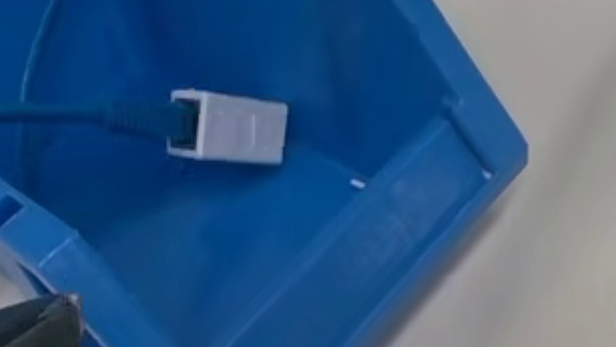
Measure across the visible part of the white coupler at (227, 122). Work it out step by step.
Actual size ≈ 2.0 cm
Edge pixels: (223, 160), (231, 94)
Size in the image = √((231 − 223)² + (160 − 94)²) = 66 px
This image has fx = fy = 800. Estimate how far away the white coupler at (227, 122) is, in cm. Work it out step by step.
Depth = focal length × actual size / size in the image = 800 × 2.0 / 66 = 24.2 cm
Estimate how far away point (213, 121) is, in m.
0.235
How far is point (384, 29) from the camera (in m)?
0.199
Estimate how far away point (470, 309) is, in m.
0.215
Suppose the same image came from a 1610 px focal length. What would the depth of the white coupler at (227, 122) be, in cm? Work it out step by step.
Depth = focal length × actual size / size in the image = 1610 × 2.0 / 66 = 48.8 cm
